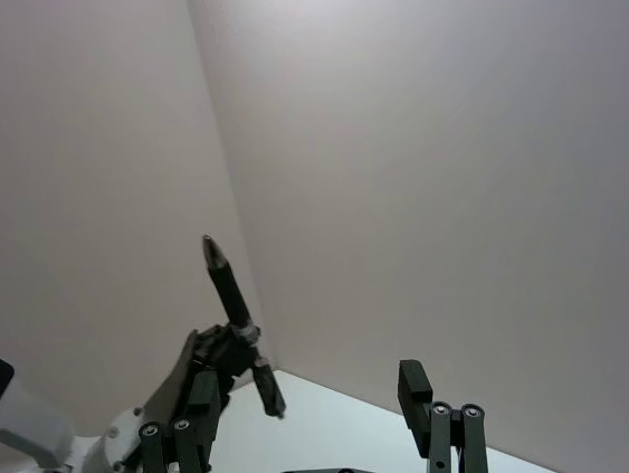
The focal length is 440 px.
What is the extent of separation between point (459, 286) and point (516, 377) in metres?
0.13

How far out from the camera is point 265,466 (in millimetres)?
698

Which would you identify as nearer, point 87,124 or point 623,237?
point 623,237

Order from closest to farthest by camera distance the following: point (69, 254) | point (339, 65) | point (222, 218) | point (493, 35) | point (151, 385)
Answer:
point (493, 35), point (339, 65), point (69, 254), point (151, 385), point (222, 218)

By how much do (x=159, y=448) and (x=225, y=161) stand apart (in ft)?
3.04

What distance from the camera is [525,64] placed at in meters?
0.47

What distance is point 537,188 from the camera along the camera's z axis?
49.4cm

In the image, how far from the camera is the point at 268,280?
101.0 centimetres

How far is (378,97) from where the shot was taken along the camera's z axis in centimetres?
63.6

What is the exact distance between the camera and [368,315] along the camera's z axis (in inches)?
30.09

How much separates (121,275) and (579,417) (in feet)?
2.60

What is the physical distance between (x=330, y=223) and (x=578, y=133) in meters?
0.42

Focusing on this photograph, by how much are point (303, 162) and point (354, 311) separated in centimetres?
28.4

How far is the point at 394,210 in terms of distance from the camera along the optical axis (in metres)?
0.66

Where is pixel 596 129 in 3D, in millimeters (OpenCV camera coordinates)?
(274, -104, 438)

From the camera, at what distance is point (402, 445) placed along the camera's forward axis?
67.2 centimetres

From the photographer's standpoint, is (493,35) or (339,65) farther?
(339,65)

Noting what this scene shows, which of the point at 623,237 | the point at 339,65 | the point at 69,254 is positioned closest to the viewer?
the point at 623,237

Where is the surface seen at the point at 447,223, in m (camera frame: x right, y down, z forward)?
(0.178, -0.018, 0.597)

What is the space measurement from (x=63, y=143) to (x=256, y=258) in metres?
0.46

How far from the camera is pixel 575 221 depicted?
0.47 metres

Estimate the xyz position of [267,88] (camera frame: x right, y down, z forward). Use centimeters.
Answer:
(-8.9, -27.7, 83.3)
